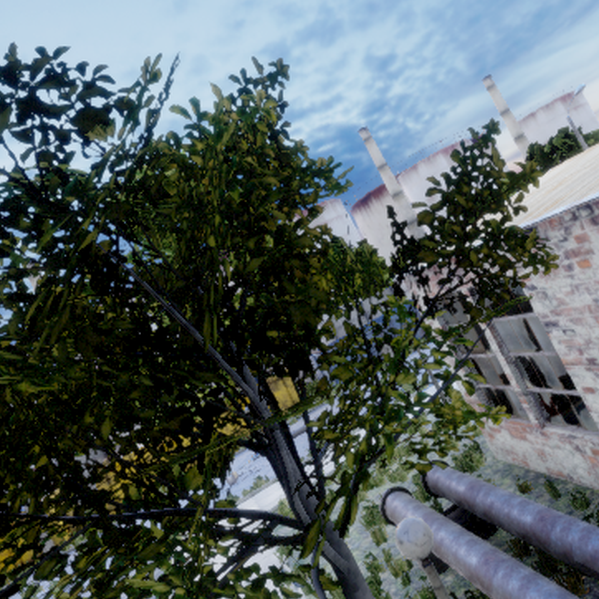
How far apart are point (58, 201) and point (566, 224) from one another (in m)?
6.77

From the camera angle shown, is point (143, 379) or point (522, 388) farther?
point (522, 388)

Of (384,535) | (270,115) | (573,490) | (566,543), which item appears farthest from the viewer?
(384,535)

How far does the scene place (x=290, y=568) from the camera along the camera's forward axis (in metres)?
13.7

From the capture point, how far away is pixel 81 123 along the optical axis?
298 centimetres

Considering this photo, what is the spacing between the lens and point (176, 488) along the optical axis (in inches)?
189

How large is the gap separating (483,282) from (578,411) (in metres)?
8.08

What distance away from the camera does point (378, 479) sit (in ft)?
50.8

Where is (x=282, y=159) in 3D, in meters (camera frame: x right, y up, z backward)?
(-0.19, 1.67, -6.06)

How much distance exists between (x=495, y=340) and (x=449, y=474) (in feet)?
9.11

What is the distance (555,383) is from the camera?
13.6 meters

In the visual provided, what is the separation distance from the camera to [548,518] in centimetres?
766

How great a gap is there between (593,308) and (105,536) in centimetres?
698

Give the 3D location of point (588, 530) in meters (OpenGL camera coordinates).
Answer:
(3.71, -2.89, -6.98)

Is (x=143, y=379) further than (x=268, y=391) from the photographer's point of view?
No

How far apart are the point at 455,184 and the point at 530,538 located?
524 cm

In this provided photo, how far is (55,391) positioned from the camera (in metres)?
4.56

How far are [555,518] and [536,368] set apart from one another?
21.9 ft

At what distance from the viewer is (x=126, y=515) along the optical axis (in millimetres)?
4390

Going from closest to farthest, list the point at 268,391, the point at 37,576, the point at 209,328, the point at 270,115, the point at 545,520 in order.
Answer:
the point at 209,328
the point at 37,576
the point at 270,115
the point at 545,520
the point at 268,391

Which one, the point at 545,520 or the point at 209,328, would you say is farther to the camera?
the point at 545,520

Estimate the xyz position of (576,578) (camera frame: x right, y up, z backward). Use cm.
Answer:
(410, -403, -813)

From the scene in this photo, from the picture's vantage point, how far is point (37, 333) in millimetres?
2990
